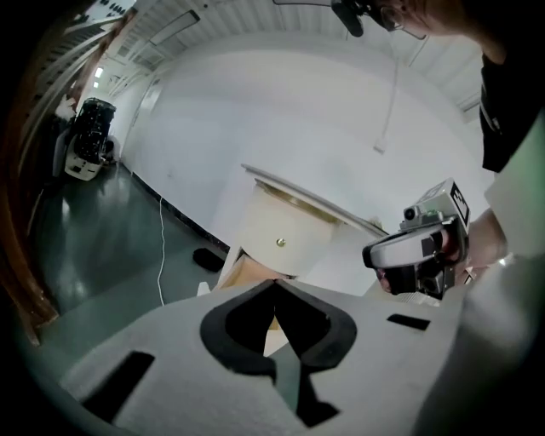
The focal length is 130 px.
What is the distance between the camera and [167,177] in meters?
1.236

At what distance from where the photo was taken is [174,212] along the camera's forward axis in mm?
1262

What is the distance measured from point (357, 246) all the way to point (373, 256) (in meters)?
0.940

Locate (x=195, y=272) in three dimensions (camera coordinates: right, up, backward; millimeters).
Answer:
(-557, -395, -800)

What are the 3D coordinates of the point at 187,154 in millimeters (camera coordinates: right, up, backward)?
(-889, 655, -1119)

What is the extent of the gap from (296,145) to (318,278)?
42.09 inches

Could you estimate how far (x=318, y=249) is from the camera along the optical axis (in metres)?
0.424

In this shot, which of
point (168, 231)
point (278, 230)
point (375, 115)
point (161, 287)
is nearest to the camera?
point (278, 230)

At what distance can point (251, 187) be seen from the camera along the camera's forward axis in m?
0.993

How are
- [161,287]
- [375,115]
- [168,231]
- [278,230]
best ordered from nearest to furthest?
[278,230] < [161,287] < [375,115] < [168,231]

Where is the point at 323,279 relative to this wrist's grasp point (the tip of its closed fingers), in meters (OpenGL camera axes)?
(0.408, -0.468, -0.856)

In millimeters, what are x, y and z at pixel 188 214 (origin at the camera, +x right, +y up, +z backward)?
(-881, 31, -1202)

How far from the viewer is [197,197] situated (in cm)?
114.5

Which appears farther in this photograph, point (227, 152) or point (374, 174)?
point (227, 152)

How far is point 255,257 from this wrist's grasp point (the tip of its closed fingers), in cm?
33.8

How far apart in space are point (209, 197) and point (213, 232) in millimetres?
328

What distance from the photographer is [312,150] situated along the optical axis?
0.842 m

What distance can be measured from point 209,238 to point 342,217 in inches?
46.18

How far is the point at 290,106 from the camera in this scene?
0.827 m

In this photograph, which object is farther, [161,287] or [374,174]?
[374,174]

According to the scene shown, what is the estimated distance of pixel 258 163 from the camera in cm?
95.4

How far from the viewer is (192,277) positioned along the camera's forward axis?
0.749 metres

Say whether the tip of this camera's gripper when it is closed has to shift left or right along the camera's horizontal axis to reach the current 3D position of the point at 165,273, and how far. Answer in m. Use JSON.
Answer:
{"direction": "left", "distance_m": 0.705}

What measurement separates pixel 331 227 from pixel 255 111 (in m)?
1.104

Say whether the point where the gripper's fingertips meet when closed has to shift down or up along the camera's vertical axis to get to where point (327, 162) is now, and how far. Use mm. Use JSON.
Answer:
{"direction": "up", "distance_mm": 444}

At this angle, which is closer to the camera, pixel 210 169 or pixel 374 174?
pixel 374 174

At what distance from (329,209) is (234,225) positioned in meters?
0.912
